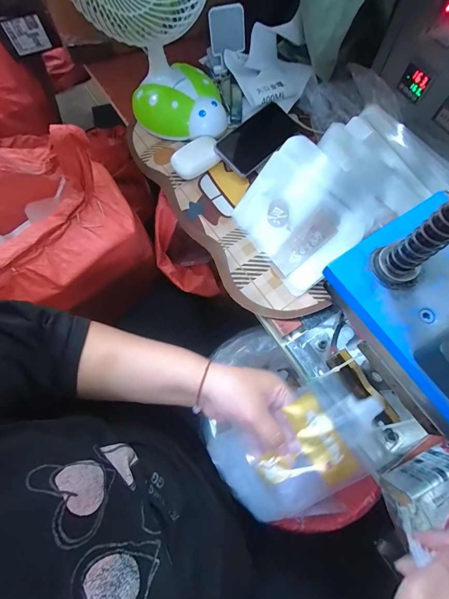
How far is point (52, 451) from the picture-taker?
0.26 m

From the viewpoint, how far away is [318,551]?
0.45 metres

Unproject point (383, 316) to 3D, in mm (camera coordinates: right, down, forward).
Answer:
(111, 12, 210)

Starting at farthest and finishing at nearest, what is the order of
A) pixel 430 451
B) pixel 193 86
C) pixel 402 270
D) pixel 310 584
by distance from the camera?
pixel 193 86
pixel 310 584
pixel 430 451
pixel 402 270

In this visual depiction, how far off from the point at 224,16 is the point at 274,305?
525 mm

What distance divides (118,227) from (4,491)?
358mm

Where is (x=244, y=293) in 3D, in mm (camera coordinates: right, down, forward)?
(32, -10, 466)

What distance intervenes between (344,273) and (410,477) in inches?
11.10

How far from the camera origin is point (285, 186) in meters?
0.45

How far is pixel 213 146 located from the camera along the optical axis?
51.4cm

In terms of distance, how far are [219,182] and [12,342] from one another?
1.311 feet

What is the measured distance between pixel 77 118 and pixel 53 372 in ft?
4.13

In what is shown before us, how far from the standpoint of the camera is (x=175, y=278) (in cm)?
62.2

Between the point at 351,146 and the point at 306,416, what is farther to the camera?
the point at 351,146

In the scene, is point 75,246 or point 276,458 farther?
point 75,246

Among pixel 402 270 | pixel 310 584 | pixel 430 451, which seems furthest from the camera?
pixel 310 584

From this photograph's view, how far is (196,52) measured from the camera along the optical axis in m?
0.62

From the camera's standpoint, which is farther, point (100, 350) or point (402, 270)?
point (100, 350)

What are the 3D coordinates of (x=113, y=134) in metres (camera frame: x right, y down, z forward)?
(-0.288, -0.426, 0.776)

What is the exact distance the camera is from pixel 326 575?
418 millimetres

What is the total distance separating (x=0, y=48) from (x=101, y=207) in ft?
1.69

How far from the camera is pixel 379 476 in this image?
14.79 inches

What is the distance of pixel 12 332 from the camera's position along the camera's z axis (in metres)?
0.32
